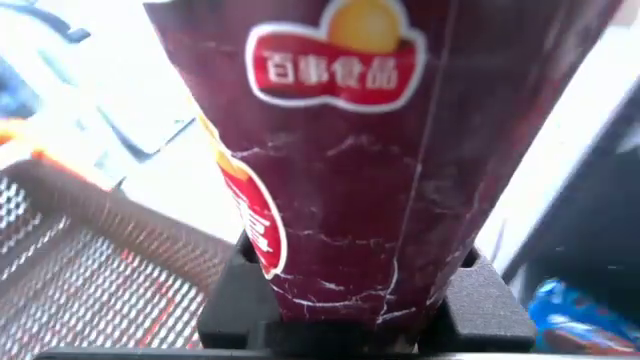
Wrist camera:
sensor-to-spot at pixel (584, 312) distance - 451 mm
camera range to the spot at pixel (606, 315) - 446 mm
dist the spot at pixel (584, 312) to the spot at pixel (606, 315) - 26 mm
